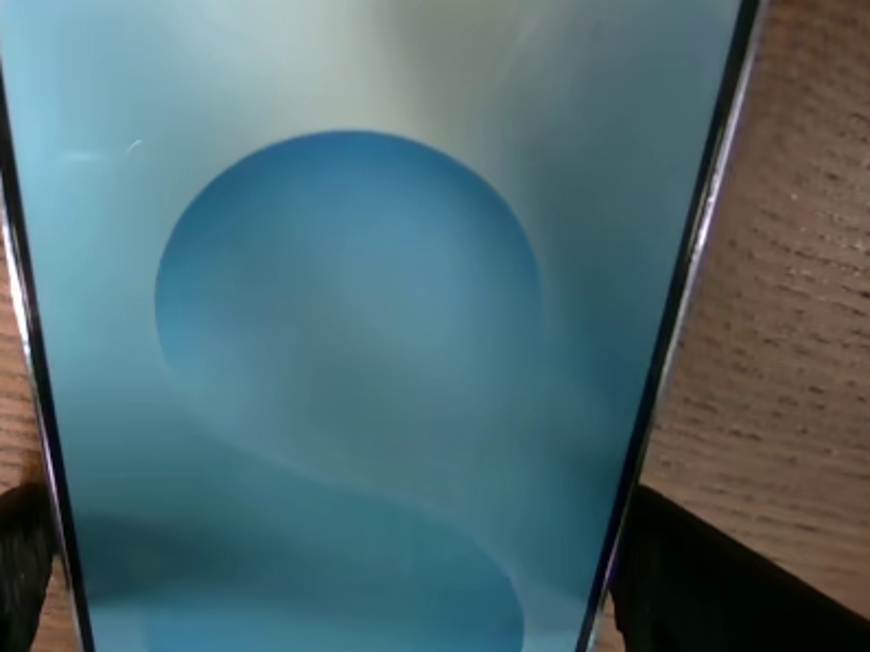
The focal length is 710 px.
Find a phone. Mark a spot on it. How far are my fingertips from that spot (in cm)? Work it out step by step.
Where the fingertips would meet: pixel (329, 524), depth ≈ 9.5 cm
Phone: pixel (366, 88), depth ≈ 6.6 cm
Forward = object depth - fingertip depth = 6.6 - 9.5 = -2.9 cm
Right of the fingertips ≈ 0.4 cm
Down from the fingertips ≈ -5.1 cm
Total distance = √(forward² + right² + down²) = √((-2.9)² + 0.4² + (-5.1)²) = 5.9 cm
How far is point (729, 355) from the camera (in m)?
0.09
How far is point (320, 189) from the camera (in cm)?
7.0
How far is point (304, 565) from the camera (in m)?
0.09
